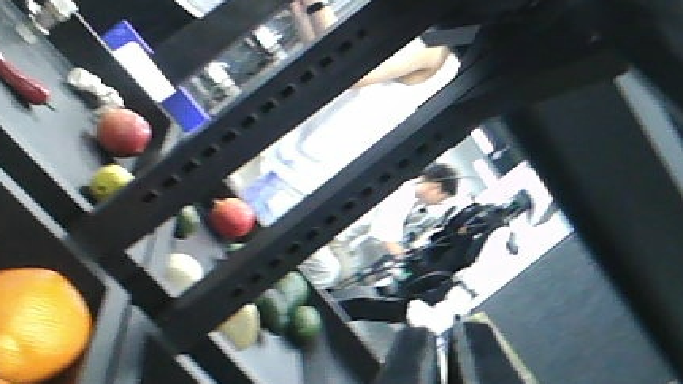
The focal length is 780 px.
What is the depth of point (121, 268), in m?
0.88
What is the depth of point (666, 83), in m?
0.58
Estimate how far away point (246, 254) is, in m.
0.84
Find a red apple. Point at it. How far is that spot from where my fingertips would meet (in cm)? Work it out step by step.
Where the fingertips would meet: at (447, 374), depth ≈ 12.0 cm
Red apple: at (232, 218), depth ≈ 152.3 cm
Ahead = object depth - fingertip depth = 152.3 - 12.0 = 140.3 cm
Right of the fingertips ≈ -41.4 cm
Down from the fingertips ≈ 4.7 cm
Straight-line distance = √(ahead² + right² + down²) = √(140.3² + (-41.4)² + 4.7²) = 146.4 cm
